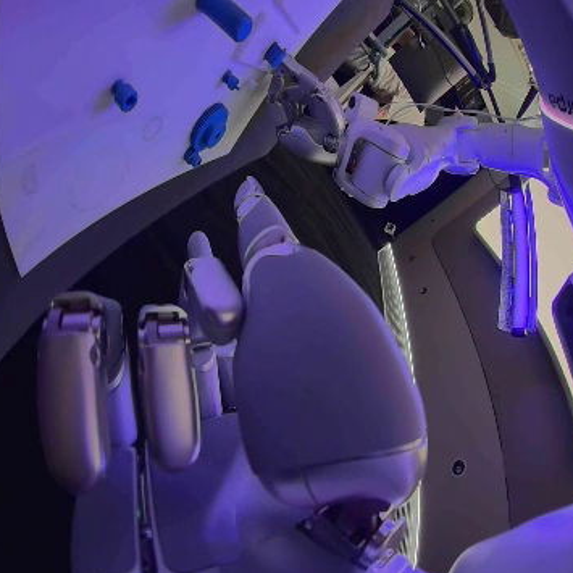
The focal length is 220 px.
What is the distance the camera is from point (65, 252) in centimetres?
16.3

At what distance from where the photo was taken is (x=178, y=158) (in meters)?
0.256

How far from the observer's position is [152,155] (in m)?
0.196

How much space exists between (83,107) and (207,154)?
271 mm

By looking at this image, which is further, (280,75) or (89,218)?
(280,75)

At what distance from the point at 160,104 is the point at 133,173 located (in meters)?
0.076

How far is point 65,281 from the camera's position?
18.8 centimetres

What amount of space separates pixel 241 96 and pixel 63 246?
0.283m

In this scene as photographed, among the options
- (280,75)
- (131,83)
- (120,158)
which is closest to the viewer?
(131,83)

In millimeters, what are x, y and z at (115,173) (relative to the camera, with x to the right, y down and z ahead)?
(-163, -89, 158)

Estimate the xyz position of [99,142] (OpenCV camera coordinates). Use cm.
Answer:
(-13.9, -8.9, 11.2)

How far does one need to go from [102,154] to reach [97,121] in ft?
0.118

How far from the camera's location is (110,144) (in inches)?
4.92

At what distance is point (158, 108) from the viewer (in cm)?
14.9

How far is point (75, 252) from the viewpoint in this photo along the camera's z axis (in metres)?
0.181

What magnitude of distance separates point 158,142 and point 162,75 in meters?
0.082

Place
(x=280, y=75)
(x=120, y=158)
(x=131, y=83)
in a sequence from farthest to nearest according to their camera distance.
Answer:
(x=280, y=75) > (x=120, y=158) > (x=131, y=83)

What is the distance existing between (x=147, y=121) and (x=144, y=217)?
0.615 ft

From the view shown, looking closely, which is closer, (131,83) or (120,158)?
(131,83)

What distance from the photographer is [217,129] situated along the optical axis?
25.2cm

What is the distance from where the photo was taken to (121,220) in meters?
0.242

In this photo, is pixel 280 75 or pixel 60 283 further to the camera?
pixel 280 75

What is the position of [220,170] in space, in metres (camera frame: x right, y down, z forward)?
(-0.154, -0.224, 0.477)
